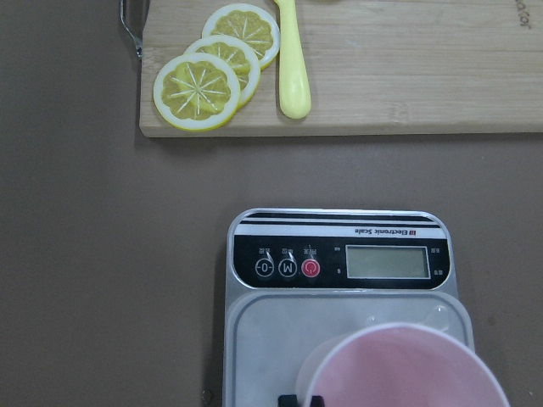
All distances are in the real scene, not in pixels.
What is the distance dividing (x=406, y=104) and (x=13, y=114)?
28.3 cm

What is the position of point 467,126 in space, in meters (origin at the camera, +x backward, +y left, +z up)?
(-0.295, -0.146, 0.059)

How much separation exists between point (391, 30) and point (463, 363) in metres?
0.243

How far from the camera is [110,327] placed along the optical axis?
24.7cm

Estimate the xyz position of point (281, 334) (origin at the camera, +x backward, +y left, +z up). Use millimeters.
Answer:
(-218, -5, -71)

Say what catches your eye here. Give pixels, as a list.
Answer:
- cup (399,370)

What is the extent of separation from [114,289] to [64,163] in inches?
3.76

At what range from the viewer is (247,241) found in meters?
0.247

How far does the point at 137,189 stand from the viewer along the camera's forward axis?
27.2cm

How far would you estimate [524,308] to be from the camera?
274 millimetres

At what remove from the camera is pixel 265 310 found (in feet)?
0.726

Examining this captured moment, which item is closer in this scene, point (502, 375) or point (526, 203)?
point (502, 375)

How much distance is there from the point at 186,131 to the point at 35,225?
118 millimetres

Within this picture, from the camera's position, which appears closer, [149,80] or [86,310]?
[86,310]

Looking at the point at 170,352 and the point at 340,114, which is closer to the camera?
the point at 170,352

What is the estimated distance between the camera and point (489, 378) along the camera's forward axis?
0.587 feet

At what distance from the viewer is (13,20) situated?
0.979 feet

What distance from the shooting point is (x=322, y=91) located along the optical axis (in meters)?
0.287
